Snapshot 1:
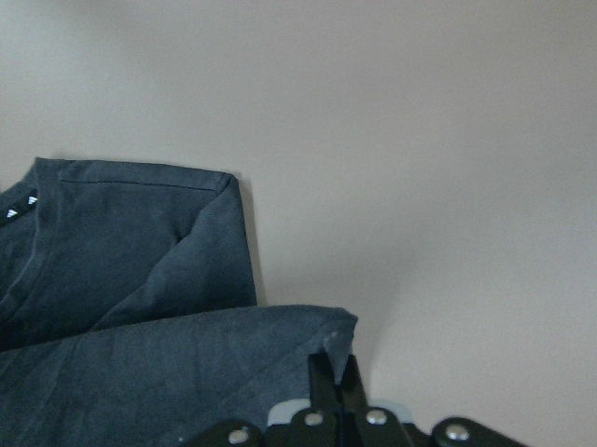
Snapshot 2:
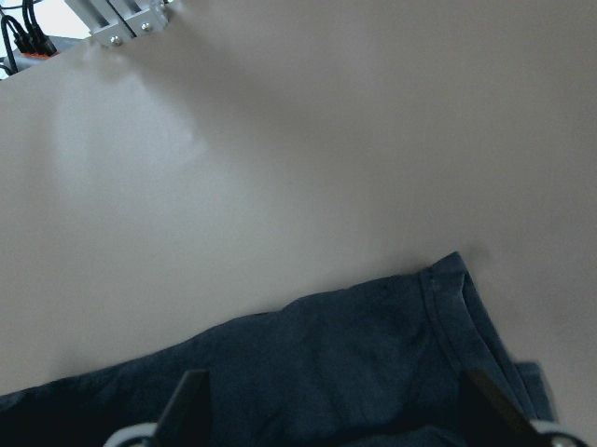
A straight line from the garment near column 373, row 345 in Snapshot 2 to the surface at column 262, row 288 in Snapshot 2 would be 9.1 cm long.
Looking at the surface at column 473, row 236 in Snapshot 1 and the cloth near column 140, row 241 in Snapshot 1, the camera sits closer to the surface at column 473, row 236 in Snapshot 1.
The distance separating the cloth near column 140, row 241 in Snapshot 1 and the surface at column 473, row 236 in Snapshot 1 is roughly 23.9 cm.
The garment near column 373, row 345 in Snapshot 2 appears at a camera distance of 26.4 cm.
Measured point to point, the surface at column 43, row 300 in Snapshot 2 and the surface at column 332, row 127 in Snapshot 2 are 28.5 cm apart.
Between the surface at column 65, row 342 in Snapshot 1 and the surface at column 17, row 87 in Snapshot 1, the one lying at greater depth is the surface at column 17, row 87 in Snapshot 1.
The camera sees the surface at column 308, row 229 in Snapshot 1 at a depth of 29.7 cm.
